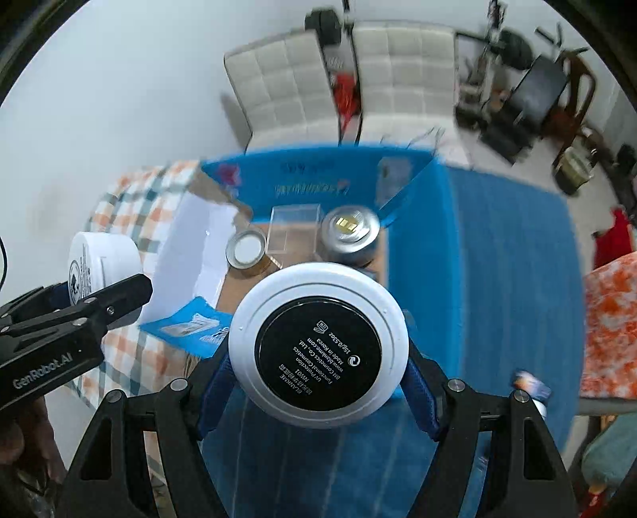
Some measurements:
In this image, the depth of the spot at [345, 244] is roughly 11.1 inches.
The camera is separated from the small gold-rimmed tin at [246, 249] by 13.7 inches.
Straight-line distance, the small gold-rimmed tin at [246, 249] to the white compact case at [319, 346]: 11.6 inches.
